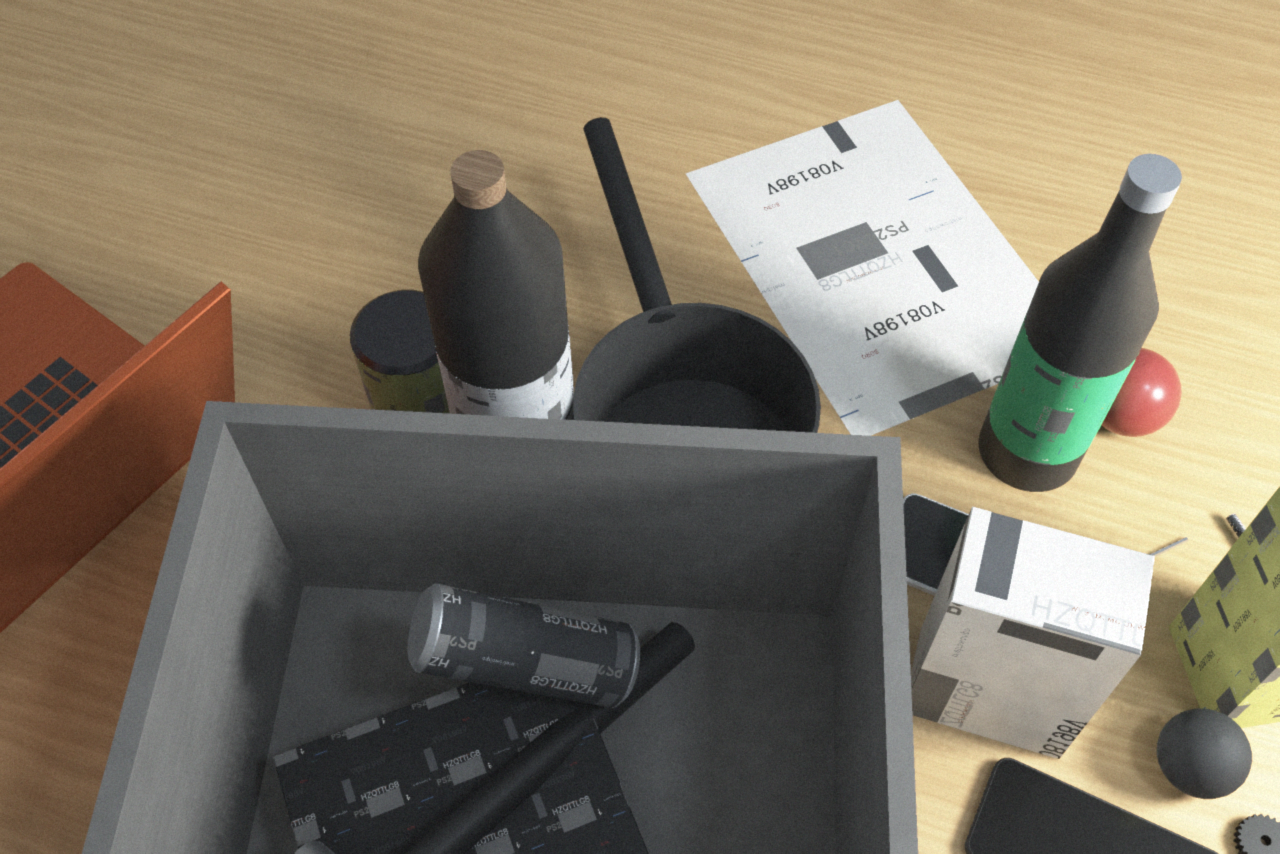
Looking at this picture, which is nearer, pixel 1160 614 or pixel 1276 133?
pixel 1160 614

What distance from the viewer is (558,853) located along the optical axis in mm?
819

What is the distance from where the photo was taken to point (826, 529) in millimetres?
853

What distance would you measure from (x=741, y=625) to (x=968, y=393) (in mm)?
267

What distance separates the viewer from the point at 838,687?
90.4cm

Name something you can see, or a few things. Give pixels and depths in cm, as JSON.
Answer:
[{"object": "bottle", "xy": [1079, 339], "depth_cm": 86.0}]

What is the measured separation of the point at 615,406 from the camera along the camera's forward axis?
1051 mm

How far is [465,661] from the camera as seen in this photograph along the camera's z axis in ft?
2.627

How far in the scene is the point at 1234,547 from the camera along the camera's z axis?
85.1 centimetres

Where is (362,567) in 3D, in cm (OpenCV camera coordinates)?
(-19.0, 9.6, 94.2)

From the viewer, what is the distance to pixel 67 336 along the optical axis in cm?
107.9

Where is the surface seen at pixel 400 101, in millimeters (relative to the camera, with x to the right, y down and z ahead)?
(-214, -291, 1230)

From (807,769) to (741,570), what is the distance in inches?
5.38

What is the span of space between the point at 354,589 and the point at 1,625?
0.791 feet

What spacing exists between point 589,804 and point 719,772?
10.6cm

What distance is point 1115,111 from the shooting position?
1221mm

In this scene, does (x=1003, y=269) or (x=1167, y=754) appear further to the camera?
(x=1003, y=269)

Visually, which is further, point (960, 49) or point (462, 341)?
point (960, 49)
